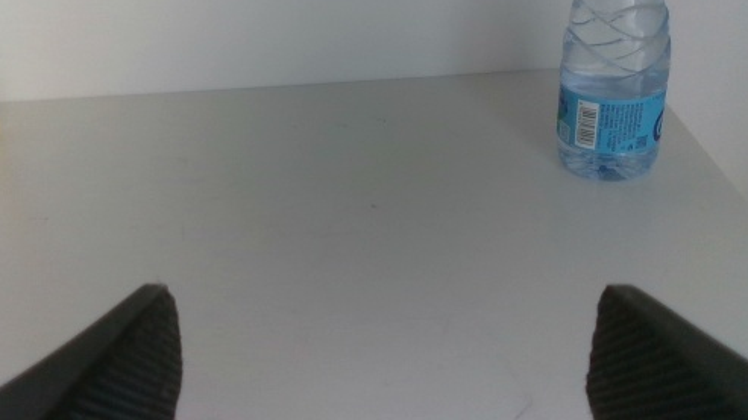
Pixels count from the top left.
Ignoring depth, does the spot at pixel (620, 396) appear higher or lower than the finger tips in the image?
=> lower
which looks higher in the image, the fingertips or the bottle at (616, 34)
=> the bottle at (616, 34)
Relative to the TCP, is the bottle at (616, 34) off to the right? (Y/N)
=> Y
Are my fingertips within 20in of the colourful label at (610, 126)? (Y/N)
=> Y
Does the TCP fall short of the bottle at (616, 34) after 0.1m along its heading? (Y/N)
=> Y
